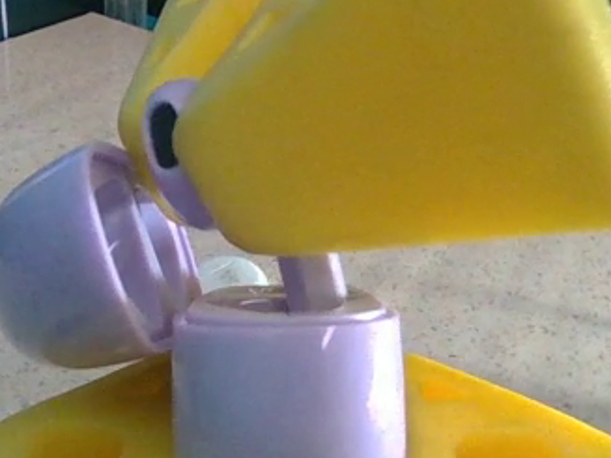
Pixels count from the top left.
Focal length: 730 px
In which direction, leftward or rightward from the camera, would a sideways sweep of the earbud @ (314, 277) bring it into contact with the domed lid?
leftward
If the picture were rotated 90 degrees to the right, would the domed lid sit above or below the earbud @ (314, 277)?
above
